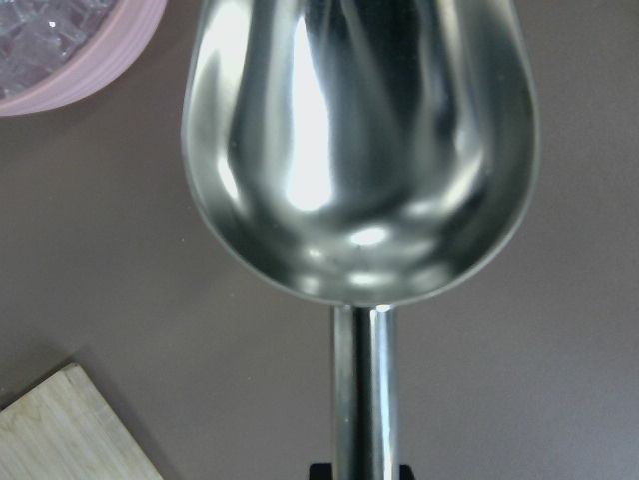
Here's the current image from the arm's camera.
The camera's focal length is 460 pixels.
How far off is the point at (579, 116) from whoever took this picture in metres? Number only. 0.277
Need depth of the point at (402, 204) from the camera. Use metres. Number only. 0.128
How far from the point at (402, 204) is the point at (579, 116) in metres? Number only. 0.210
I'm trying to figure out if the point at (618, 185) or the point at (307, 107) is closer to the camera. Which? point at (307, 107)
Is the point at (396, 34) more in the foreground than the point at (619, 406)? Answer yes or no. yes
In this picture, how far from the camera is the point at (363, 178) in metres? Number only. 0.128
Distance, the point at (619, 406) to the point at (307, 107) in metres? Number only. 0.283
